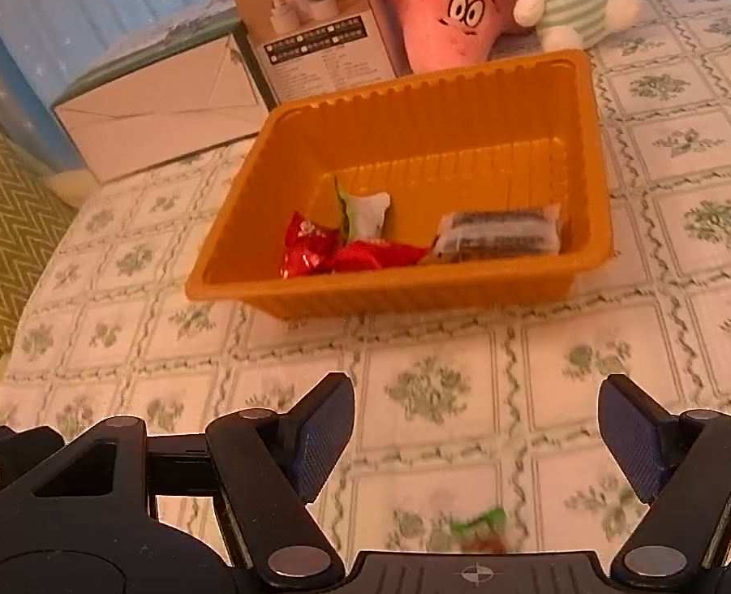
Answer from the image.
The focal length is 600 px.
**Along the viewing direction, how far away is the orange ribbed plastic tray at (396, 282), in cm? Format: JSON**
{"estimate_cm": 33.5}

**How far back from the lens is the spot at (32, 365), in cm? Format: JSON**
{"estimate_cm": 53.2}

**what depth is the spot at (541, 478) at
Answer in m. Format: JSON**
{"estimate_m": 0.294}

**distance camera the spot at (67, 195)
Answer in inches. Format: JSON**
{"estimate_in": 51.2}

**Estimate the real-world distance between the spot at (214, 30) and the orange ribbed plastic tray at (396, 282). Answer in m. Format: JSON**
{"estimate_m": 0.413}

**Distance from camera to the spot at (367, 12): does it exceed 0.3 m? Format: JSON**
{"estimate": true}

